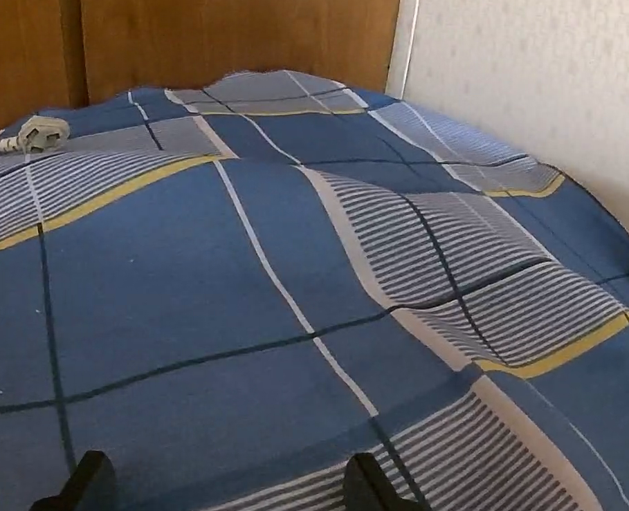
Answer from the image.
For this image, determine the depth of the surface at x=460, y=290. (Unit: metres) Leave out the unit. 0.192
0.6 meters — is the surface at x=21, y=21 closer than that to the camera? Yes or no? Yes
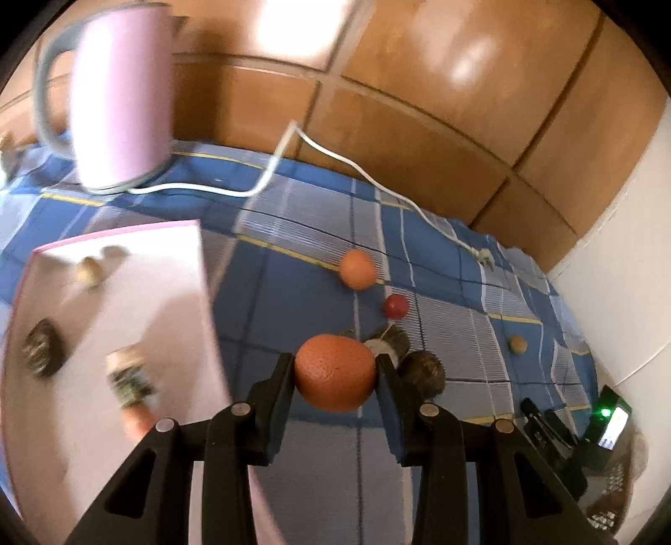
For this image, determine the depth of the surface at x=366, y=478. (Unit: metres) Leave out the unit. 0.152
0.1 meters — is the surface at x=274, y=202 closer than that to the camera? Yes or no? No
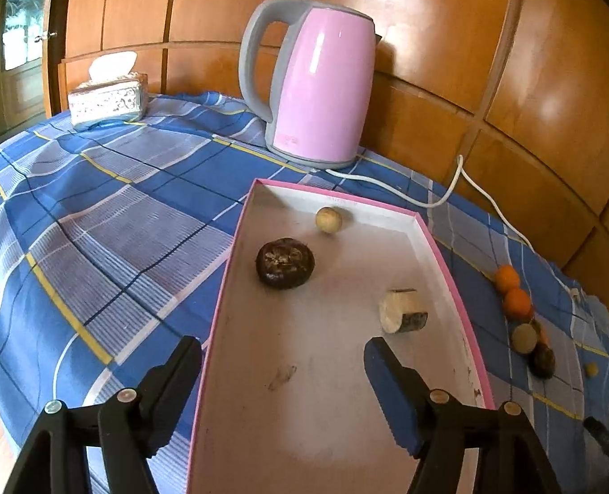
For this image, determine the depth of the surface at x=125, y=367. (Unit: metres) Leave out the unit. 0.133
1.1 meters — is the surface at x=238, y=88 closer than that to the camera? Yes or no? Yes
